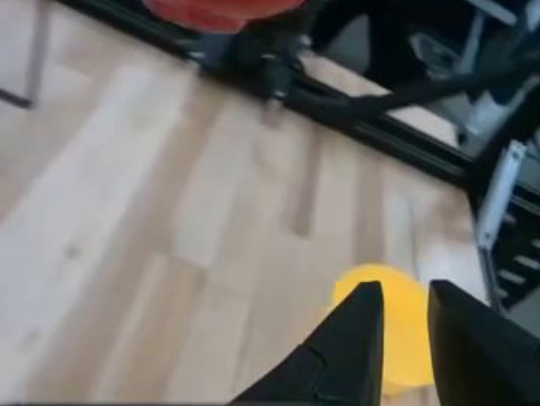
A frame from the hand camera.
range to the spot at pixel <398, 152> (inches): 27.1
the spot at pixel <463, 261> depth estimate (inches): 23.3
range the spot at pixel <429, 144> to the spot at pixel <22, 253> (inches): 21.2
